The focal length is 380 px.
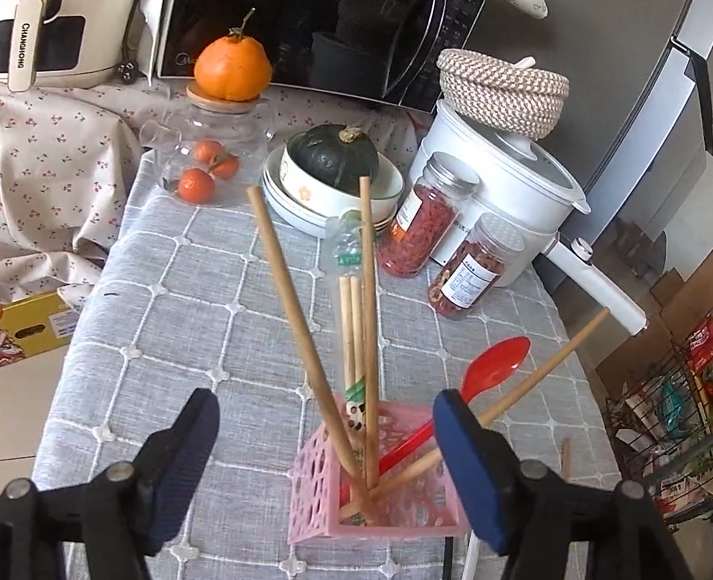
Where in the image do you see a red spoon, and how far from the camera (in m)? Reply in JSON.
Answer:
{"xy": [495, 365], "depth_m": 0.199}

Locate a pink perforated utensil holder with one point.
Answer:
(317, 503)

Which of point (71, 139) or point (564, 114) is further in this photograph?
point (564, 114)

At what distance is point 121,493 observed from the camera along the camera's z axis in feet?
0.192

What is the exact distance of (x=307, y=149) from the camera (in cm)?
40.0

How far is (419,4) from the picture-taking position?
1.388ft

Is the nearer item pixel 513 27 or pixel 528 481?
pixel 528 481

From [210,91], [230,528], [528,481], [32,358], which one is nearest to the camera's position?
[528,481]

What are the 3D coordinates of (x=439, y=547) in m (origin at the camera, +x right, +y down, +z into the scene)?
(0.069, 0.199, 0.239)

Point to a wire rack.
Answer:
[709,405]

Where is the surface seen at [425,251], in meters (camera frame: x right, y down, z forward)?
(0.078, -0.044, 0.423)

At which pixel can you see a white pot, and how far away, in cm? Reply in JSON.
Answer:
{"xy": [507, 185], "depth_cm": 38.0}

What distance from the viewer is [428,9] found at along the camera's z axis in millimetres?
431

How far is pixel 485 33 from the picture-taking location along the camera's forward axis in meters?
0.632

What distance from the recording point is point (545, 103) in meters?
0.354

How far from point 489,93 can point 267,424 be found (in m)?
0.408

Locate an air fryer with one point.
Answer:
(54, 13)

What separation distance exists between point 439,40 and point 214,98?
0.365m

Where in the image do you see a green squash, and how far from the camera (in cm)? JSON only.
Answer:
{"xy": [332, 166], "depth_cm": 39.6}

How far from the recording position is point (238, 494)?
0.219m

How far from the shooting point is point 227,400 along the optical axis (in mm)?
263

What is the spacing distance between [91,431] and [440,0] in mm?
648

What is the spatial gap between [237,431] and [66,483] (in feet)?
0.442
